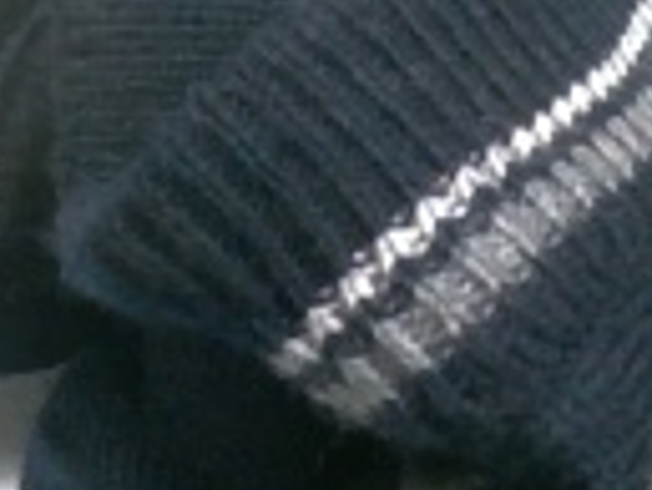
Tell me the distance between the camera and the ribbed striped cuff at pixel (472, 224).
Approximately 8 centimetres.

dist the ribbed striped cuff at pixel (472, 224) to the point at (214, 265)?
That's roughly 2 centimetres.

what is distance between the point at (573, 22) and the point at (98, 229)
Approximately 4 centimetres.

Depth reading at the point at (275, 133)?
It's about 8 centimetres away.

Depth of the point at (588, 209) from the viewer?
Roughly 9 centimetres.

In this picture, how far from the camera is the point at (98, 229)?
Roughly 9 centimetres.

